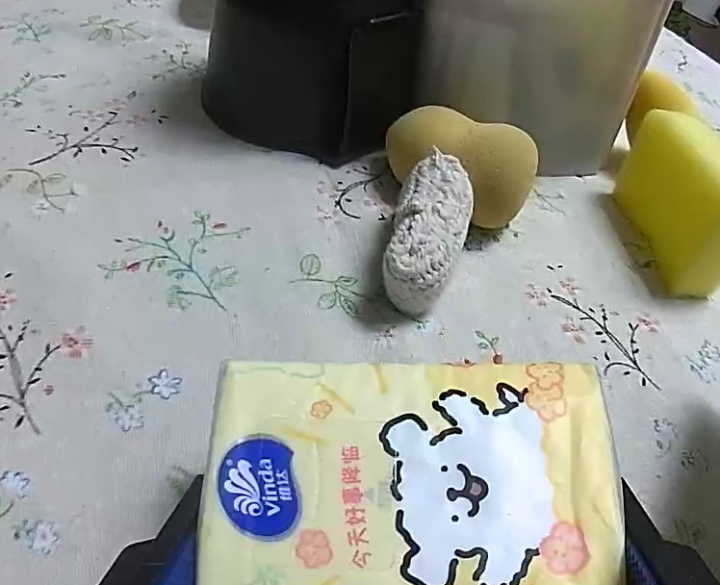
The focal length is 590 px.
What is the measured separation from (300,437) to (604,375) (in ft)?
0.42

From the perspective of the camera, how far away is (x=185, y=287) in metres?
0.18

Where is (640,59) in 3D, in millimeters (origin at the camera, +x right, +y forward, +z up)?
(117, 219, 102)

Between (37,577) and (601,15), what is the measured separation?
0.26 metres

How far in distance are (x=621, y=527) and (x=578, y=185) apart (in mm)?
198

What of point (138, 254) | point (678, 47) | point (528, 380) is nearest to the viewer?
point (528, 380)

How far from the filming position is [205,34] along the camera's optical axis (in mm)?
287

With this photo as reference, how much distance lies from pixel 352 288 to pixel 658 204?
0.13 metres

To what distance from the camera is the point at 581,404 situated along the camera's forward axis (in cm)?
10.2

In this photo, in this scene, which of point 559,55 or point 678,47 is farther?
point 678,47

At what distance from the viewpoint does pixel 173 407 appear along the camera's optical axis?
0.510ft

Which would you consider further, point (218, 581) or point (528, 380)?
point (528, 380)

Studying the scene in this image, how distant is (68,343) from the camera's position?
162 mm

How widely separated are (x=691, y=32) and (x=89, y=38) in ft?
7.92

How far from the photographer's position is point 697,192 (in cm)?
19.9

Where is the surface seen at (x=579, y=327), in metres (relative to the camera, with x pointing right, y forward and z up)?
(0.078, 0.200, -0.012)

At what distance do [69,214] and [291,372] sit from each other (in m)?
0.13

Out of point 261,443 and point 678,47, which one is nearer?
point 261,443

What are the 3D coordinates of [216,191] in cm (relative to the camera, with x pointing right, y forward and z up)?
(-5.3, 21.3, 3.7)

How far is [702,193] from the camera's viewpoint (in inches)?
7.77

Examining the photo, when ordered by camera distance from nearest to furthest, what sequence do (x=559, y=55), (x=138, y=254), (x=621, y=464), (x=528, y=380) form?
1. (x=528, y=380)
2. (x=621, y=464)
3. (x=138, y=254)
4. (x=559, y=55)

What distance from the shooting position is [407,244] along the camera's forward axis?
6.94 inches

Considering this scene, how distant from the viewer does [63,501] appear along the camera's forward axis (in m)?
0.13
